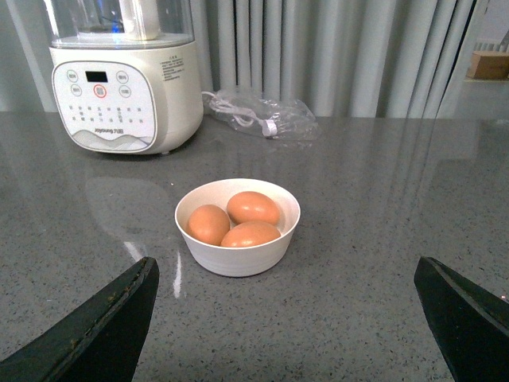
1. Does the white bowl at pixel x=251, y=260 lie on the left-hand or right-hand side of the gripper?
left
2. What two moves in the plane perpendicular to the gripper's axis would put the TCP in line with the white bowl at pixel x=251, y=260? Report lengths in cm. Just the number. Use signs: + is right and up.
[-1.1, -11.3]
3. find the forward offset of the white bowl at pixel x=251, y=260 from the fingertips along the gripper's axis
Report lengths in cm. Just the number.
12.9
